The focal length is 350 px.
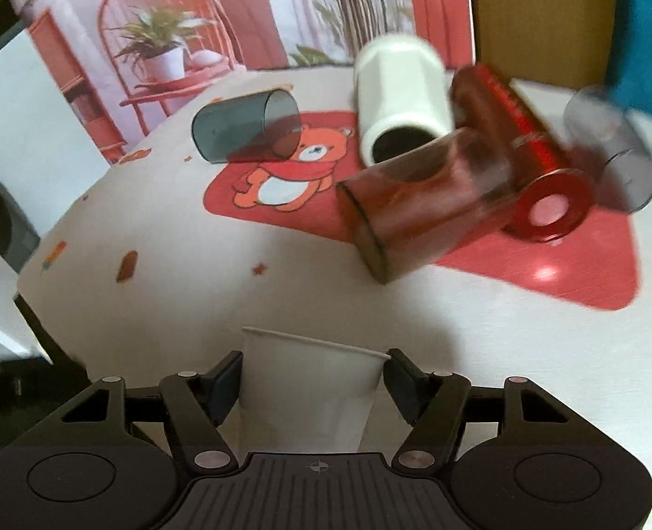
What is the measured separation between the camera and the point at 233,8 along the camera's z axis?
56.6 centimetres

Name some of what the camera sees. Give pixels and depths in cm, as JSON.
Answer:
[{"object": "white paper cup", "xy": [306, 392], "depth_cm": 10.9}]

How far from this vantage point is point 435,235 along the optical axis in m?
0.181

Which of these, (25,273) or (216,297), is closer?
(216,297)

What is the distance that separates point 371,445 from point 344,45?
0.695 m

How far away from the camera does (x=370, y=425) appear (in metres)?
0.163

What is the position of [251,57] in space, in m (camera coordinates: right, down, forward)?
(-0.166, -0.472, 0.672)

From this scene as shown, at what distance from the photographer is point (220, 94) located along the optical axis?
50.5 cm

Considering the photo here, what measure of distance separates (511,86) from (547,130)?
0.075m

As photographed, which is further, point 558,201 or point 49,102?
point 49,102

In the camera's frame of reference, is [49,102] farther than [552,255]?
Yes

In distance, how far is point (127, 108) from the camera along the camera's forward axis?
0.845 meters

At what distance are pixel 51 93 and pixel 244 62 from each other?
2.559 feet

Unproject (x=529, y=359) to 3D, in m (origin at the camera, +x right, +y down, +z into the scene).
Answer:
(0.112, 0.051, 0.162)

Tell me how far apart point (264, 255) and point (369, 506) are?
0.218 metres

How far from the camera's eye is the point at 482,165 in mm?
174

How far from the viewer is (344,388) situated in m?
0.111

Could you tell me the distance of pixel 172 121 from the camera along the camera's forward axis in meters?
0.484
